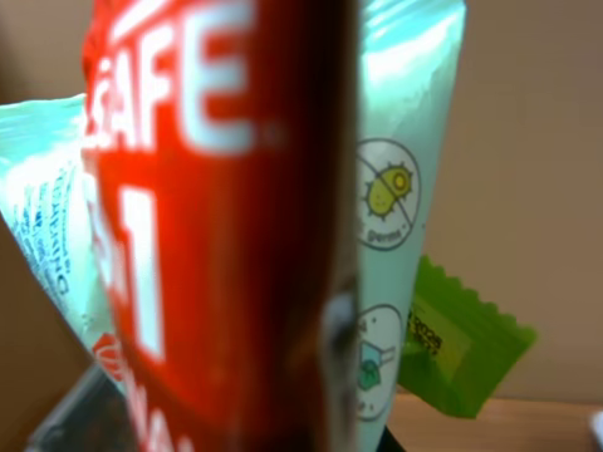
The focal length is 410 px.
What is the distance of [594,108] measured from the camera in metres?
0.466

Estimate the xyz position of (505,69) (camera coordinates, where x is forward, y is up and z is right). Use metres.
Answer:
(0.464, 0.174, 0.226)

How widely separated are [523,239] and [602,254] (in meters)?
0.098

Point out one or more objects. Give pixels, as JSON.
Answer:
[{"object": "red packet", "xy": [224, 214]}, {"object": "bright green packet", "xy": [462, 347]}]

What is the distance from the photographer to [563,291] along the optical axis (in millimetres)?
585

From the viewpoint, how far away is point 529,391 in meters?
0.677

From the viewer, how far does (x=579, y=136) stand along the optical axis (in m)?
0.482

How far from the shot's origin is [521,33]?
0.444 m

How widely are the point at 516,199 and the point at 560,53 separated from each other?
0.172 m

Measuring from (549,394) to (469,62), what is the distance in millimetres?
543

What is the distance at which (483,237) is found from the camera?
568 millimetres

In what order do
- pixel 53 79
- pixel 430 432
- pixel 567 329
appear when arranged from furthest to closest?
pixel 430 432
pixel 567 329
pixel 53 79

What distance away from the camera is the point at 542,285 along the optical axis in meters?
0.586

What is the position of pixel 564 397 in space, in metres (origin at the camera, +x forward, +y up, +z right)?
(0.671, -0.275, 0.420)

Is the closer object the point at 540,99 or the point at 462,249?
the point at 540,99

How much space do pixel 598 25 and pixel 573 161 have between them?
14.5cm

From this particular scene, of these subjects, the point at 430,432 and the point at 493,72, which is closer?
the point at 493,72

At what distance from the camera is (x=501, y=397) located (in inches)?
27.29
